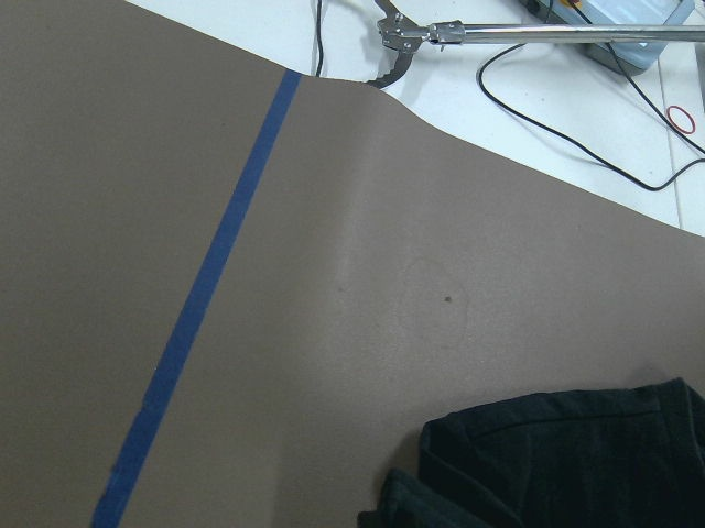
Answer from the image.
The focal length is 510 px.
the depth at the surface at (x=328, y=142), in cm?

29.8 cm

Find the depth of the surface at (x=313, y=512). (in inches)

8.3 in

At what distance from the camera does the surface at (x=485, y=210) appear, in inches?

12.3 in

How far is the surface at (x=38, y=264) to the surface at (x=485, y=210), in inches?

9.4 in

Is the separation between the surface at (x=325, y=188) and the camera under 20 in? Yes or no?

Yes

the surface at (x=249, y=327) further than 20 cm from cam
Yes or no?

Yes

